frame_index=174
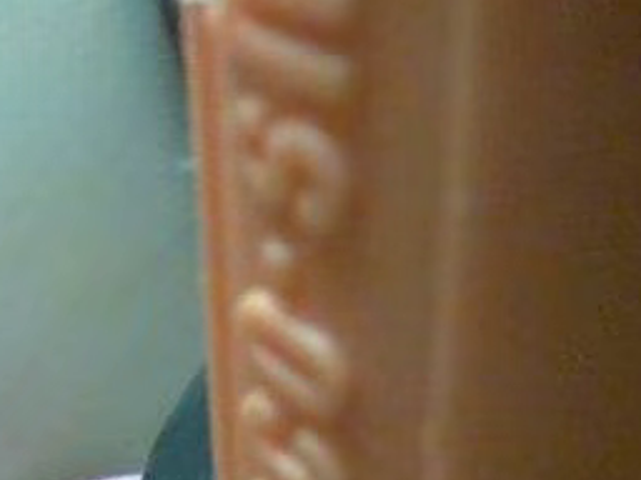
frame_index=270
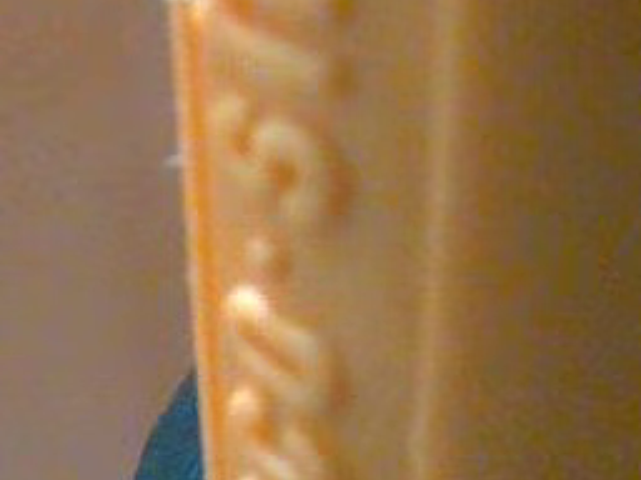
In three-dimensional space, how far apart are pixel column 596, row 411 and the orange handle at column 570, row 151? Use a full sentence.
The distance separating pixel column 596, row 411 and the orange handle at column 570, row 151 is roughly 15 millimetres.

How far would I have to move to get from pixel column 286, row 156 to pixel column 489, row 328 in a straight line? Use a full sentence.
The 3D distance between pixel column 286, row 156 and pixel column 489, row 328 comes to 14 millimetres.

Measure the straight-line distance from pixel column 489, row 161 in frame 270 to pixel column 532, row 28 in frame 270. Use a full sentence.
distance from pixel column 489, row 161 in frame 270 to pixel column 532, row 28 in frame 270 is roughly 7 millimetres

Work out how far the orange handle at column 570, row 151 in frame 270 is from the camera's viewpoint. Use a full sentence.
The z-distance from the camera to the orange handle at column 570, row 151 in frame 270 is 48 millimetres.

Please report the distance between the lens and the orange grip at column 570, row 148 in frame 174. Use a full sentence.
The camera depth at the orange grip at column 570, row 148 in frame 174 is 46 millimetres.

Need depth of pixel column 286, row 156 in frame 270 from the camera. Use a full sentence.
The camera sees pixel column 286, row 156 in frame 270 at a depth of 56 millimetres.

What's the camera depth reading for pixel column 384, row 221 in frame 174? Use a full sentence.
The camera sees pixel column 384, row 221 in frame 174 at a depth of 52 millimetres.

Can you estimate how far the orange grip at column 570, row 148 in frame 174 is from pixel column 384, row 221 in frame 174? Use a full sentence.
Measured point to point, pixel column 384, row 221 in frame 174 and the orange grip at column 570, row 148 in frame 174 are 11 millimetres apart.

